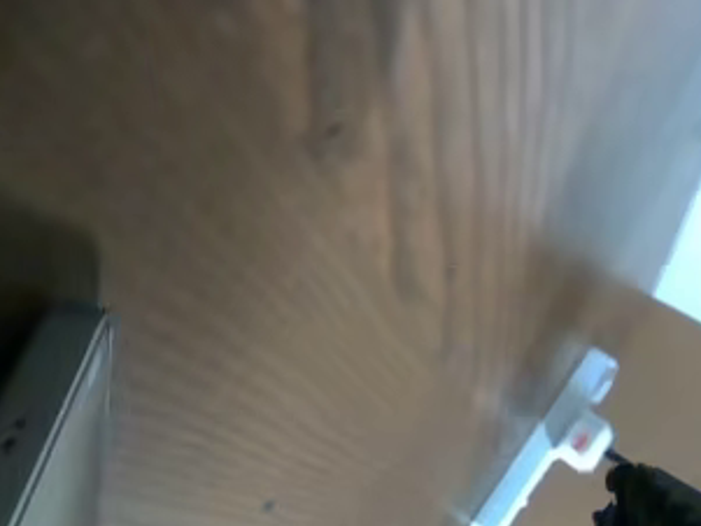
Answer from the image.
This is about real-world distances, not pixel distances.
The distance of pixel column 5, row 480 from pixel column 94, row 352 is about 23 millimeters.
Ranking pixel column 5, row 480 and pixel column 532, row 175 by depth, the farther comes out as pixel column 532, row 175.
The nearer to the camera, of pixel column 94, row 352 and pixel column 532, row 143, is pixel column 94, row 352.
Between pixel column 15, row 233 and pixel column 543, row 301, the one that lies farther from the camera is pixel column 543, row 301.
